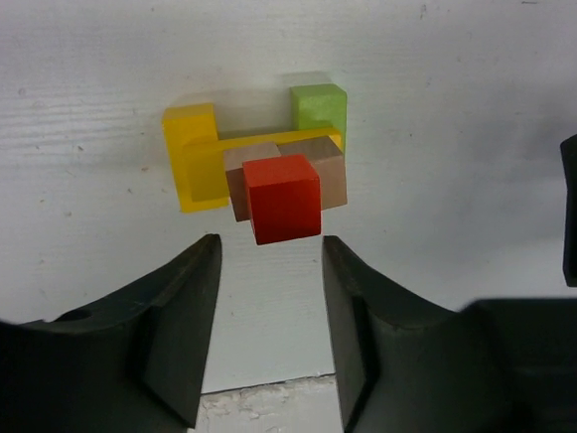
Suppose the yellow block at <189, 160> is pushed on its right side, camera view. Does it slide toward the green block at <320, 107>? no
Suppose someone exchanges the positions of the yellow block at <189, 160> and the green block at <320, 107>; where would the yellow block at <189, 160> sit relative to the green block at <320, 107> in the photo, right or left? right
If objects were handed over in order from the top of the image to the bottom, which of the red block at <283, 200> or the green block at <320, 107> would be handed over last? the red block
